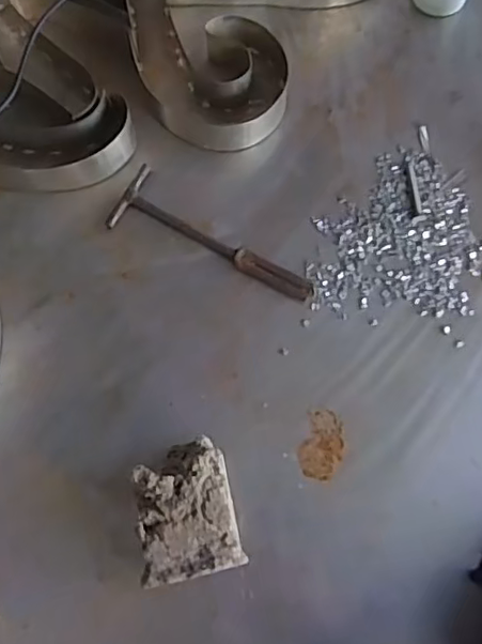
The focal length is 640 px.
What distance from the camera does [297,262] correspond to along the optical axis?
65.4 cm

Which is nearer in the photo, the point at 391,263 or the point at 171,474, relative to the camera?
the point at 171,474

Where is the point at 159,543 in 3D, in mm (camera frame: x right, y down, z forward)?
(-66, 176, 531)

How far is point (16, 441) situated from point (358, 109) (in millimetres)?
506

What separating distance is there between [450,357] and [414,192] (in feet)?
0.586

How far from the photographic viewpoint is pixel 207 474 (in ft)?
1.782

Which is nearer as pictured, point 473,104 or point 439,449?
point 439,449

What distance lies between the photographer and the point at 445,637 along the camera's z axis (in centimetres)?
57.4

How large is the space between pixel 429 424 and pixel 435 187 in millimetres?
246

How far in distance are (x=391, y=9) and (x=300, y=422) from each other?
513 millimetres

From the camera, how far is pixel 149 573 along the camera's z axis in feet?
1.726

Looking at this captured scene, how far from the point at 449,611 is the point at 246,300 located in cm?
32.3

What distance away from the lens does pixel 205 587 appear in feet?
1.898

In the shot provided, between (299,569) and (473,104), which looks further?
(473,104)

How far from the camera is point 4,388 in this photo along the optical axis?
2.064ft

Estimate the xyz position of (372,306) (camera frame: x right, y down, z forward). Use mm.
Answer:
(130, -18, 643)

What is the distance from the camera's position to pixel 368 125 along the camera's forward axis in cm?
69.9

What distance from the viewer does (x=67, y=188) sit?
2.251 feet

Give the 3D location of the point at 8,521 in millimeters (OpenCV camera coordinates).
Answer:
(-216, 181, 599)

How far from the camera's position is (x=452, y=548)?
590 mm

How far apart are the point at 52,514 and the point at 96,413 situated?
96 millimetres
